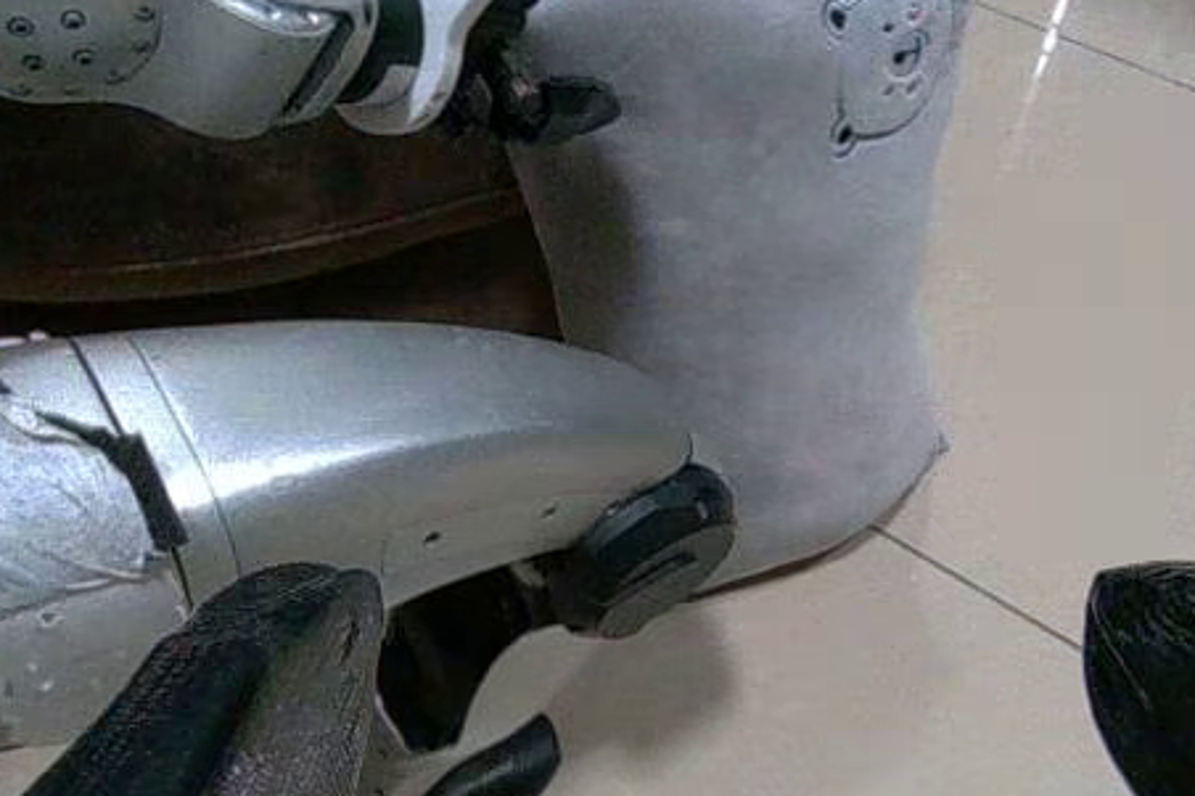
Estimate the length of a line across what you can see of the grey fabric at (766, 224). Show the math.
Physical span ≈ 19.9 cm
Endpoints: (530, 204), (925, 238)
Span in pixels = √((925 - 530)² + (238 - 204)²) = 396 px
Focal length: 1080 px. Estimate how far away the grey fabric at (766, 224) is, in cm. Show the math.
Depth = focal length · physical span / span in pixels = 1080 · 19.9 / 396 = 54.3 cm
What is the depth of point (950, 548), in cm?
70.7
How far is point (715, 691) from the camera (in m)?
0.665
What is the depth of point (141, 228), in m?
0.516
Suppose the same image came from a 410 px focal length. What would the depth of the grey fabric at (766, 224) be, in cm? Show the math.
Depth = focal length · physical span / span in pixels = 410 · 19.9 / 396 = 20.6 cm
